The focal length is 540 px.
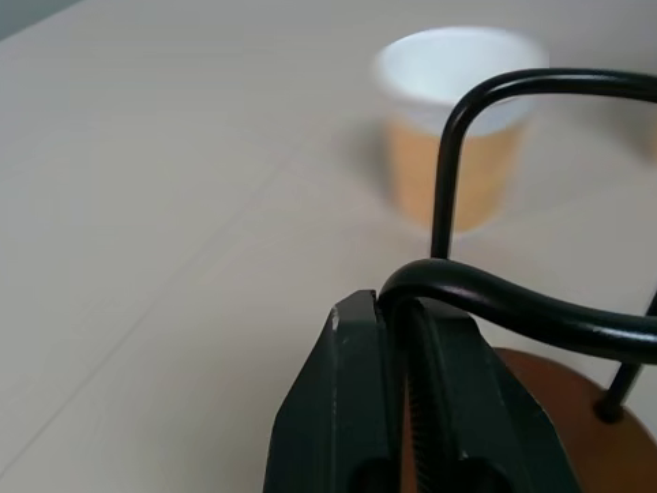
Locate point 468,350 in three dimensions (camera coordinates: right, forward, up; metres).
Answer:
(0.018, 0.069, -0.014)

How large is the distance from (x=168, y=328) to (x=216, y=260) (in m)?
0.048

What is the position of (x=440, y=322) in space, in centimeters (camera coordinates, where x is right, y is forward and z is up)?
(1.6, 7.5, -1.1)

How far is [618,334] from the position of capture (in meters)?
0.062

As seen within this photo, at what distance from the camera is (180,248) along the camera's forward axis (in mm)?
304

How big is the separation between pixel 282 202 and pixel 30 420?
0.171 m

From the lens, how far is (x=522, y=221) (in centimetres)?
29.1

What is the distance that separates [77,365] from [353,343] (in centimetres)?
22.2

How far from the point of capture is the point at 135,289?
285mm

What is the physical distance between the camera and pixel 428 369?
0.069 m

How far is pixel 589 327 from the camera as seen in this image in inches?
2.51

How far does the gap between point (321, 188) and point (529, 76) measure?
221mm

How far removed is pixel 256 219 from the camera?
0.314 m

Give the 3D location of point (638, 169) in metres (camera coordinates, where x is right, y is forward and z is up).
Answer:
(0.179, 0.309, 0.045)

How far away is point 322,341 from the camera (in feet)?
0.255

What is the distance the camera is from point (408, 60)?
0.906ft
